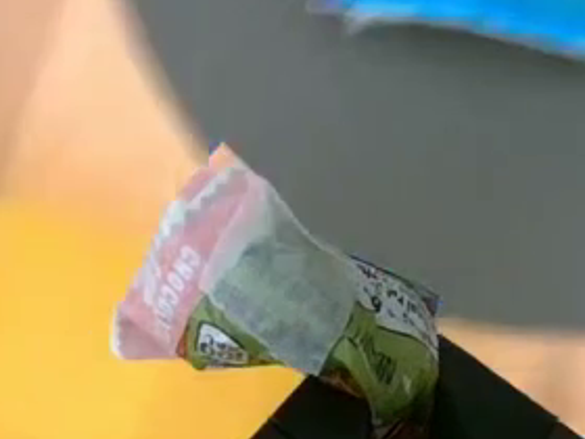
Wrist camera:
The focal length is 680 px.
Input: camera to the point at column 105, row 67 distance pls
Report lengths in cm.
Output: The depth is 27.1 cm.
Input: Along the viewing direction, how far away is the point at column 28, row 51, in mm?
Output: 272 mm.
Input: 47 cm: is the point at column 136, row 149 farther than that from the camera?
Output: no
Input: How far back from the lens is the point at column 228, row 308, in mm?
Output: Depth: 82 mm.
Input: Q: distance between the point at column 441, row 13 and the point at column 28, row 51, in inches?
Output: roughly 6.4 in
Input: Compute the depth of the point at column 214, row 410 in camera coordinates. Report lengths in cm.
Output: 29.6 cm.
